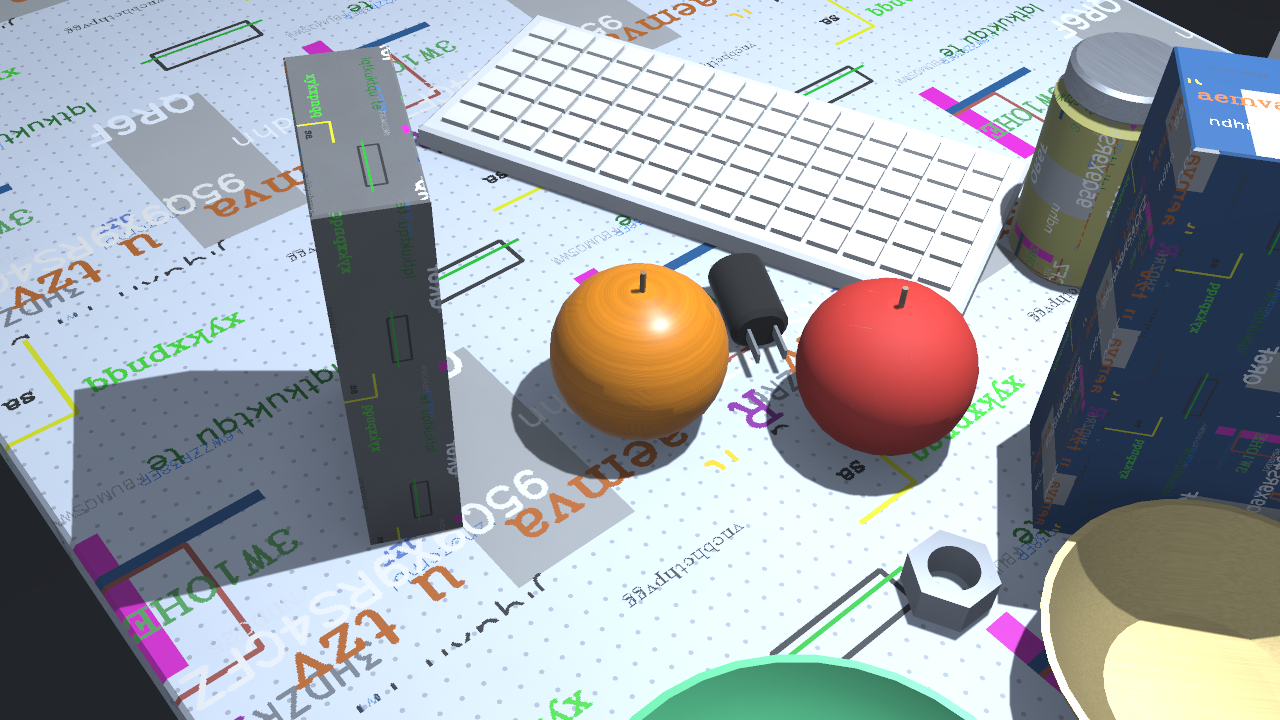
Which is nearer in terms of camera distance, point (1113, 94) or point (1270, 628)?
point (1270, 628)

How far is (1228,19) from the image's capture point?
2167mm

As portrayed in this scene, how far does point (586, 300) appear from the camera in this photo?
1.750 feet

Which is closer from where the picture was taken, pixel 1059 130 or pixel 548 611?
pixel 548 611

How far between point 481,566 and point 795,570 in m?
0.12

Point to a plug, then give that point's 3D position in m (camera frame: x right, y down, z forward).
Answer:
(748, 302), at (0.050, -0.026, 0.596)

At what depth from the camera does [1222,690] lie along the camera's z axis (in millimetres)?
487

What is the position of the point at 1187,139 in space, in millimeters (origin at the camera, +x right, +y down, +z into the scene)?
(172, -69, 409)

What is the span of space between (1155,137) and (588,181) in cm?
30.1

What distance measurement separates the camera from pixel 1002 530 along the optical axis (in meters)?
0.54

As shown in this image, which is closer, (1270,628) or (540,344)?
(1270,628)

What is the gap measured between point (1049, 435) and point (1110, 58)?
0.18m

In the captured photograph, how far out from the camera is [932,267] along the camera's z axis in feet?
2.06

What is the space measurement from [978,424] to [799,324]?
9.6 centimetres

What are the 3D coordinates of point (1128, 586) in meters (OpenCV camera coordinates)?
(0.191, 0.088, 0.509)

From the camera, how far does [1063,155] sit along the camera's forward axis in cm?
59.8

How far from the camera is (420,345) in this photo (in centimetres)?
45.2

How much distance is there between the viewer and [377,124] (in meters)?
0.43

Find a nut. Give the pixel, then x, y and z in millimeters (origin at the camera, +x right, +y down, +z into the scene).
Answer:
[956,562], at (126, 81, 519)
